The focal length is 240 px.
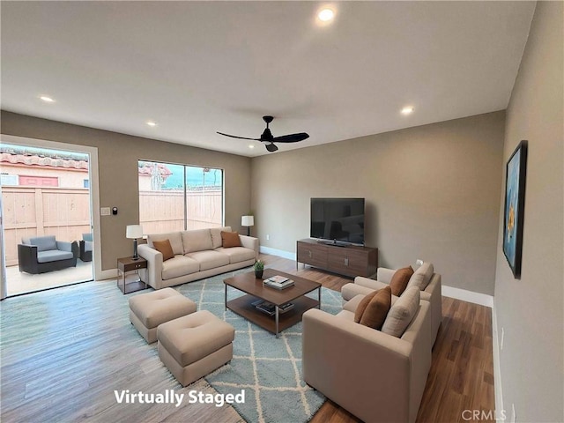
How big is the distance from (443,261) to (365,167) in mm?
2039

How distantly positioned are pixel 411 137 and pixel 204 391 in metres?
4.35

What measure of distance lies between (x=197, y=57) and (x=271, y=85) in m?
0.78

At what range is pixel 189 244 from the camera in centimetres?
466

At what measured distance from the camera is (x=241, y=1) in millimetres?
1435

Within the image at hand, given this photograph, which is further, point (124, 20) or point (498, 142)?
point (498, 142)

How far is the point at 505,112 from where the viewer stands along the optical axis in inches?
122

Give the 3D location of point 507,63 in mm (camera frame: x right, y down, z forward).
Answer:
(1929, -1272, 2039)

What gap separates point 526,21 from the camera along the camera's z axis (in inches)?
61.5

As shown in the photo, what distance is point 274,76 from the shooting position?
7.66 feet

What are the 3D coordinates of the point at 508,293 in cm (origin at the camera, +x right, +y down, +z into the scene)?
(184, 66, 193)

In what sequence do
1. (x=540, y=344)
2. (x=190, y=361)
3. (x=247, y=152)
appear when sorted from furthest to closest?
(x=247, y=152) > (x=190, y=361) > (x=540, y=344)

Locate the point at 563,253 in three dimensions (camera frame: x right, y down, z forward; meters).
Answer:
(0.95, 0.14, 0.80)

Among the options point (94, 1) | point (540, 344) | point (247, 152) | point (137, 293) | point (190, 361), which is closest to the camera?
point (540, 344)

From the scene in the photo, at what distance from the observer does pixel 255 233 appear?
6.89m

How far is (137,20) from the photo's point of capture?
63.6 inches

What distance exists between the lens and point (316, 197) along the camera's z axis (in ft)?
17.1

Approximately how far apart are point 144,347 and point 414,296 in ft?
8.42

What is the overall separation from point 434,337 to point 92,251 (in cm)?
527

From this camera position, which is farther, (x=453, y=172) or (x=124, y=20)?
(x=453, y=172)

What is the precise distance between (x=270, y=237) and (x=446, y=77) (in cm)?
497

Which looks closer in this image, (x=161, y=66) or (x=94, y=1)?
(x=94, y=1)

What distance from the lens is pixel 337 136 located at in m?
4.56
